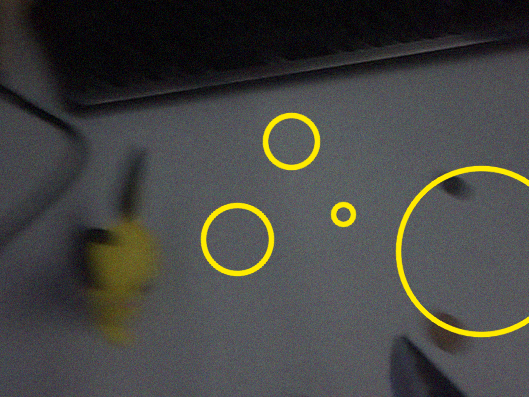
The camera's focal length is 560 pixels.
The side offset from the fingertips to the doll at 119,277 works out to 31 millimeters to the left.
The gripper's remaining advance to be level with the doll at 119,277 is 92 millimeters.
